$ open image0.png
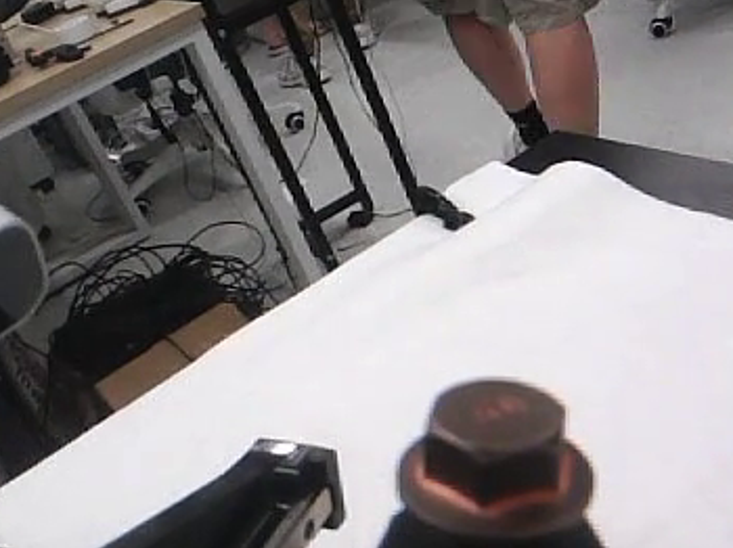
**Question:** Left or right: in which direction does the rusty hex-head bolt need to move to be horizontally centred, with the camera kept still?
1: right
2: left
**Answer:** 2

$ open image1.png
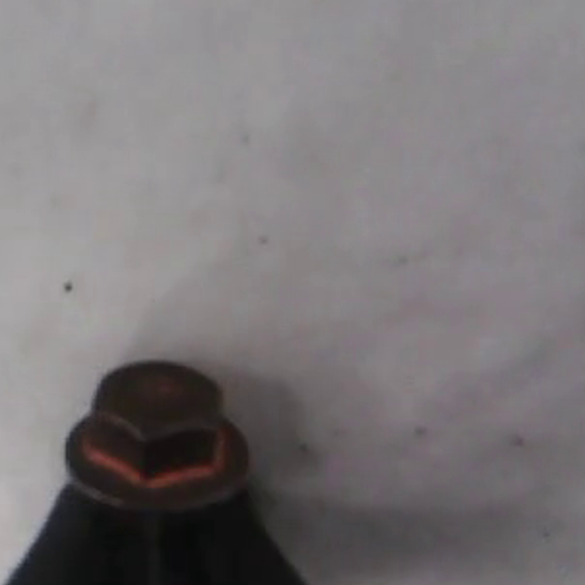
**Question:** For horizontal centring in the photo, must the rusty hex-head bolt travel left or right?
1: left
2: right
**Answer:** 2

